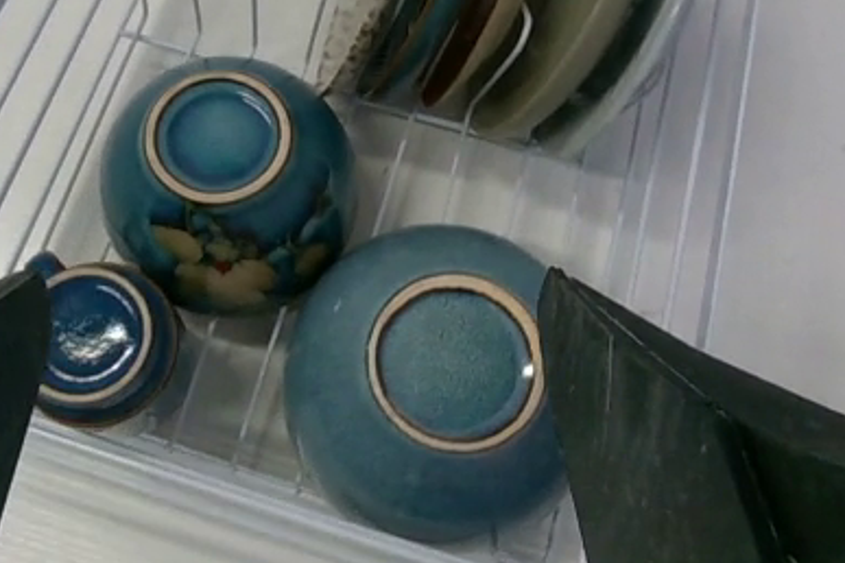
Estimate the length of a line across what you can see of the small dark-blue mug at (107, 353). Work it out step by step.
Physical size ≈ 5.8 cm
Opposite edges: (105, 265), (109, 424)
Apparent size = √((109 - 105)² + (424 - 265)²) = 159 px
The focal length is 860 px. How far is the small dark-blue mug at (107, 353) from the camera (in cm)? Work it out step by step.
Distance from the camera = focal length × physical size / apparent size = 860 × 5.8 / 159 = 31.4 cm
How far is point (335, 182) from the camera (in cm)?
37.5
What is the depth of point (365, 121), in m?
0.460
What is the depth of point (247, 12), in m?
0.487
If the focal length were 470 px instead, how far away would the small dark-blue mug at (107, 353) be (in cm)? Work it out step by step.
Distance from the camera = focal length × physical size / apparent size = 470 × 5.8 / 159 = 17.1 cm
